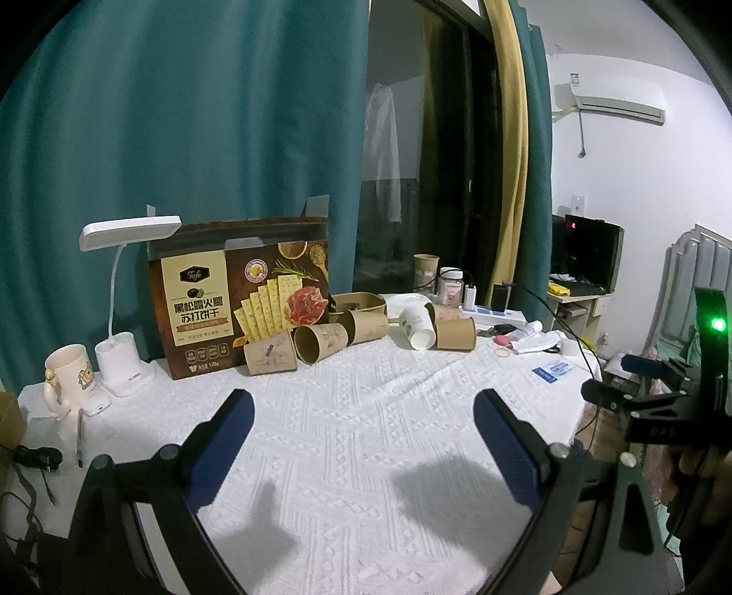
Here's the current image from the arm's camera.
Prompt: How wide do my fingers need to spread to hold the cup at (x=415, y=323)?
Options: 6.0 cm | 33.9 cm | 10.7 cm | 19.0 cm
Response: 6.0 cm

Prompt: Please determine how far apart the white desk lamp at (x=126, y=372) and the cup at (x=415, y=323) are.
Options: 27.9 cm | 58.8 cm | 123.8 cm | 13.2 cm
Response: 58.8 cm

